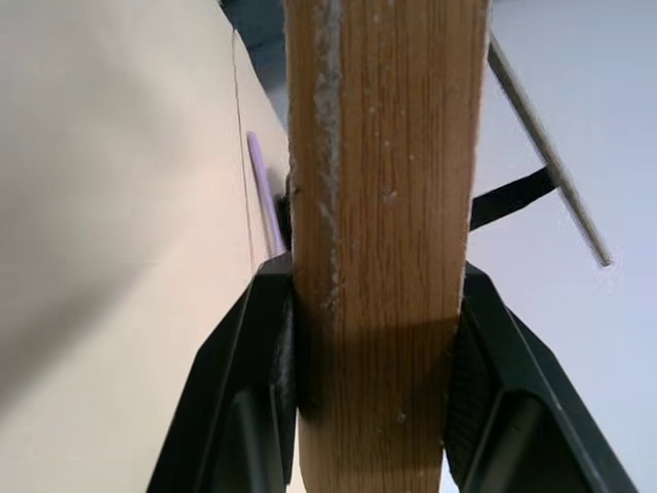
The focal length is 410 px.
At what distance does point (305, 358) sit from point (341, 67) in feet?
0.159

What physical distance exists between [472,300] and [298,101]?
0.145ft

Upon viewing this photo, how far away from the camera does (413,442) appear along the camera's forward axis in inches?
2.93

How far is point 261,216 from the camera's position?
400 mm

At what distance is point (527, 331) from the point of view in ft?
0.212

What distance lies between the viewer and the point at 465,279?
0.248 ft

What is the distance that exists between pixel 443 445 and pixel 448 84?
64mm

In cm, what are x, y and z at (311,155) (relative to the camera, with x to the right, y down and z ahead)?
(-0.2, -1.4, 6.3)

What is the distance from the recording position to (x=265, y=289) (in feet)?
0.237

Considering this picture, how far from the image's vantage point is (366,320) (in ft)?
0.218

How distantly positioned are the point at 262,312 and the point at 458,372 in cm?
3.5

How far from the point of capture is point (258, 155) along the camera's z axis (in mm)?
429

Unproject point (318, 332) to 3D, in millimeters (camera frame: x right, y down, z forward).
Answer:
(-1, 14, 68)

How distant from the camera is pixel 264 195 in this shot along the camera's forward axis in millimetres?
407

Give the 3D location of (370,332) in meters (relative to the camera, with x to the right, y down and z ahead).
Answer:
(0.008, 0.014, 0.067)

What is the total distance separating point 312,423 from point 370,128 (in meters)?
0.054

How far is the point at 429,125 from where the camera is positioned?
6.1 cm
